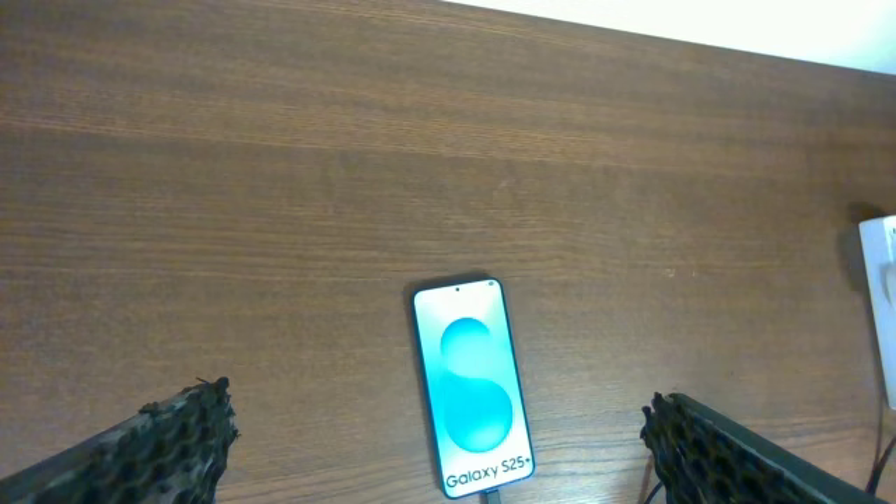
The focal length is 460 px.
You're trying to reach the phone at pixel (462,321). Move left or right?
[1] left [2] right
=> [2] right
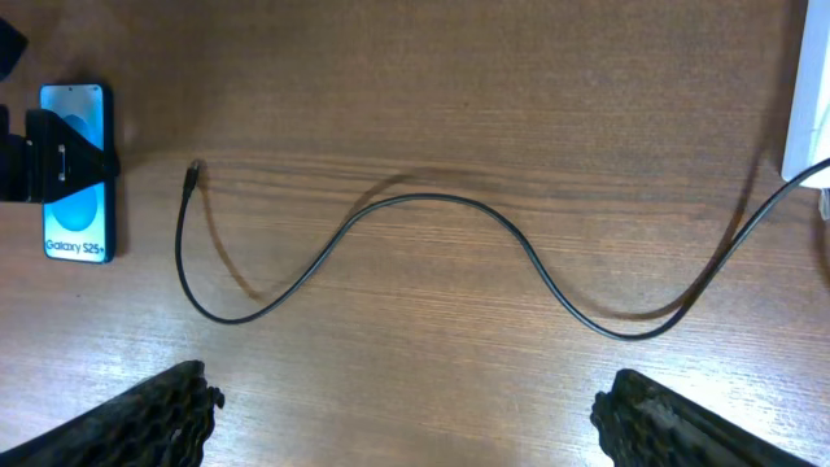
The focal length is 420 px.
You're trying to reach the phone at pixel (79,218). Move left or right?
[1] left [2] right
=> [1] left
